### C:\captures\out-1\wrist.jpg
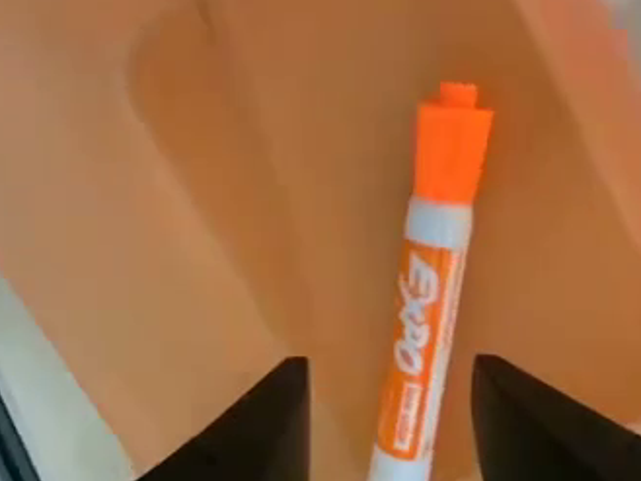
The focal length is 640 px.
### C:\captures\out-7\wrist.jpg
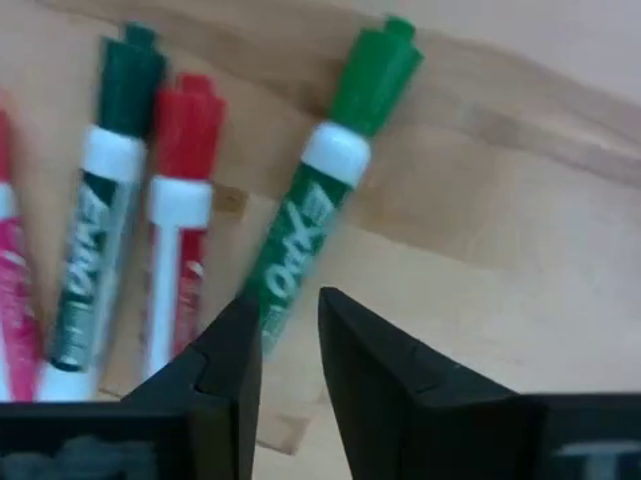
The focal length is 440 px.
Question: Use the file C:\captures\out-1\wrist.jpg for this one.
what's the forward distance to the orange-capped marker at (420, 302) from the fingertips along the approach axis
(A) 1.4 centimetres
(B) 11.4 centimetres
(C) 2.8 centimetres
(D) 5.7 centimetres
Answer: (D) 5.7 centimetres

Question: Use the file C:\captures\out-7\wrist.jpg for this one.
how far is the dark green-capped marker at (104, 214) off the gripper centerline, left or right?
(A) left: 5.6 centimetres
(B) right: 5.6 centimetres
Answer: (A) left: 5.6 centimetres

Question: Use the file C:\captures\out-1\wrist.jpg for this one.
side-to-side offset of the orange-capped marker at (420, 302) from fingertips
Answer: Right: 0.9 centimetres.

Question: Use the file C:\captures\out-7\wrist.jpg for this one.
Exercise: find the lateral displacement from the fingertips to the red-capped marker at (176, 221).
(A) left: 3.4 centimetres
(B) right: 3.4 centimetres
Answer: (A) left: 3.4 centimetres

